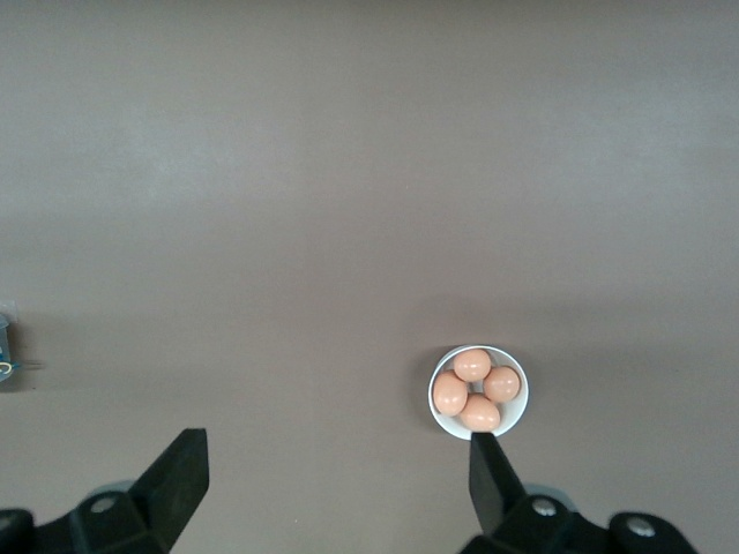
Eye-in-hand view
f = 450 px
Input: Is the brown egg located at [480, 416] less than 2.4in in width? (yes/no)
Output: Yes
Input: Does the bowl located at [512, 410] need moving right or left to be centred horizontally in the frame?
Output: Left
